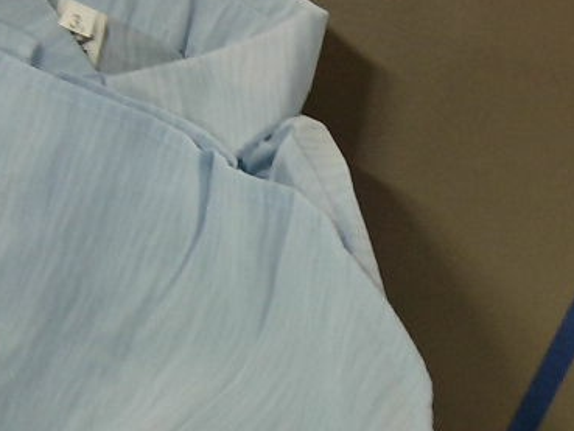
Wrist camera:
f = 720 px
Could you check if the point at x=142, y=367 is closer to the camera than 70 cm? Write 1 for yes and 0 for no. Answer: 1
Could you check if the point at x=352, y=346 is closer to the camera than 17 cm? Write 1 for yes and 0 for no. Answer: 0
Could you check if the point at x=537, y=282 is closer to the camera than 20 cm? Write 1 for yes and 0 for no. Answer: 0
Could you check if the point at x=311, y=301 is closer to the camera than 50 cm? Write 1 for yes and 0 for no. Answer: 1
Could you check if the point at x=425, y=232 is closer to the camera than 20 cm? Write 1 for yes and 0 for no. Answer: 0
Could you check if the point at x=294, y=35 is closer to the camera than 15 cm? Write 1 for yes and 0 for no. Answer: 0
